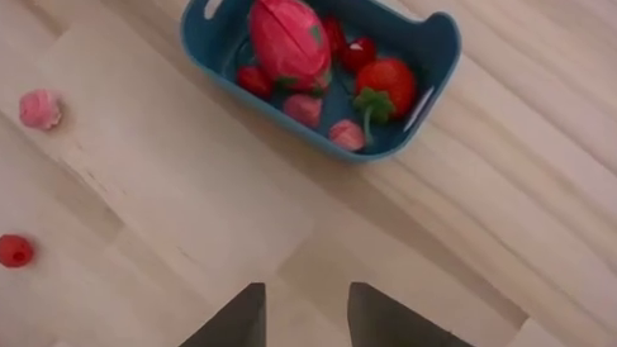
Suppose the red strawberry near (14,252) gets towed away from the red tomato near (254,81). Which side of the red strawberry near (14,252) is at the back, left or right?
right
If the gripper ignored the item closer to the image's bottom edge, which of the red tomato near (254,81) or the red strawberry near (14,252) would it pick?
the red tomato
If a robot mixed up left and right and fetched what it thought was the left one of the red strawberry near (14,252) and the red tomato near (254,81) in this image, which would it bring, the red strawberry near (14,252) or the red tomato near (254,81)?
the red tomato
